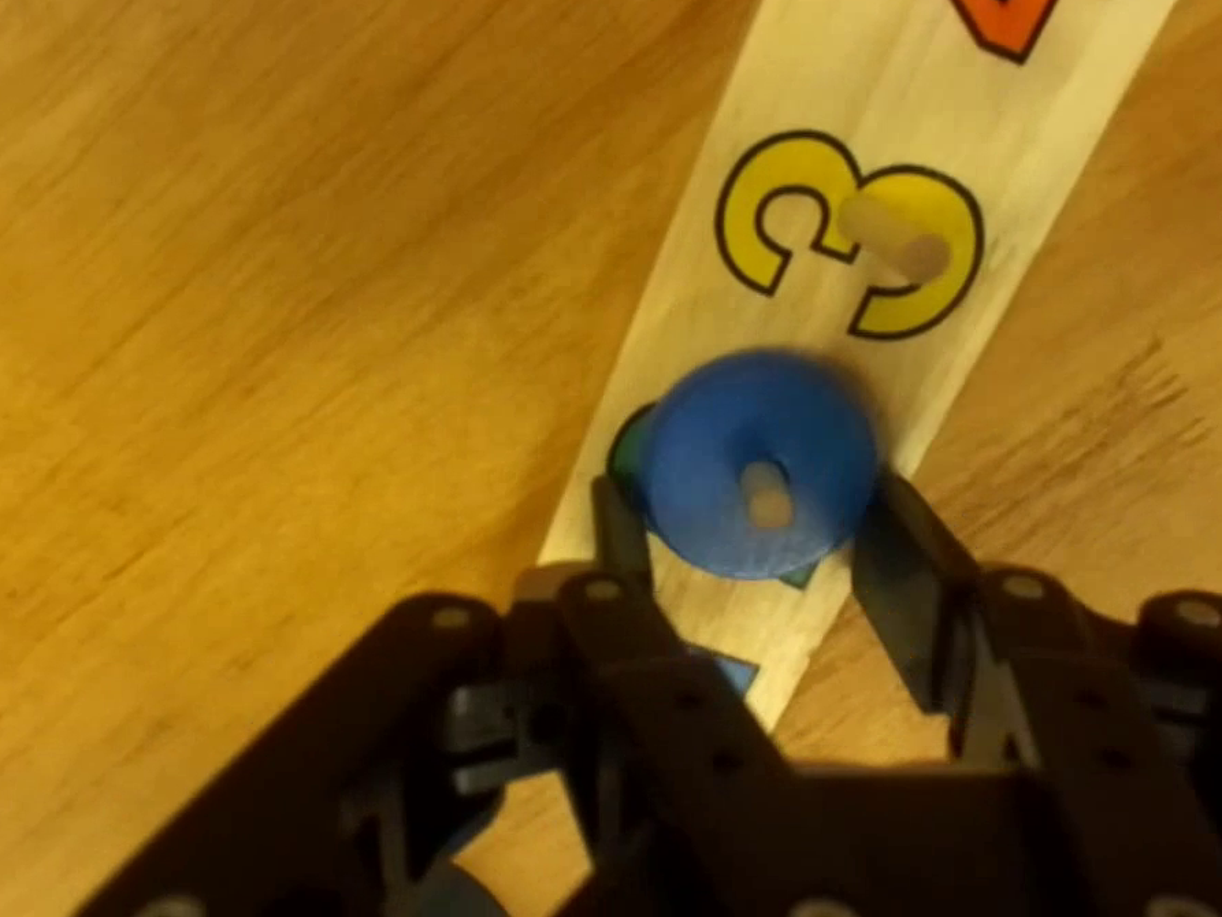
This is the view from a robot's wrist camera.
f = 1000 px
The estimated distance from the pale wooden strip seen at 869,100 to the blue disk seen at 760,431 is 0.05 metres.
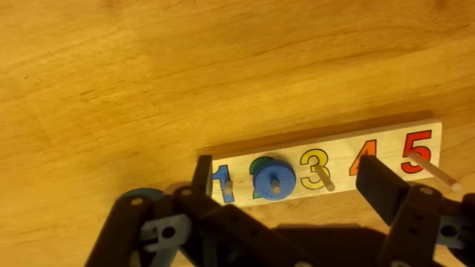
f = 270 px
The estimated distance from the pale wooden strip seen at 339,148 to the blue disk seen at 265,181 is 0.07 metres.
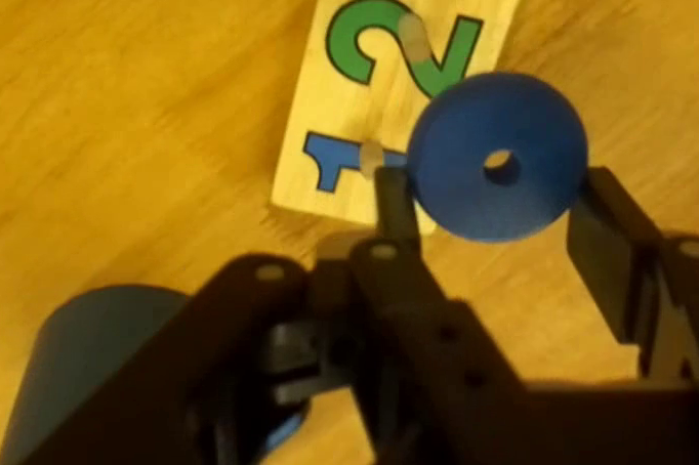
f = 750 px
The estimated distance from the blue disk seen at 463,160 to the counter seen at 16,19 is 0.14 metres.
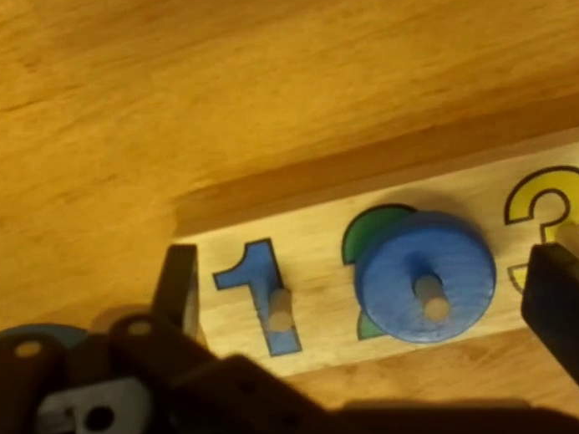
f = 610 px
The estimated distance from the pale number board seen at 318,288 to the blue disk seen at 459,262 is 0.04 metres.
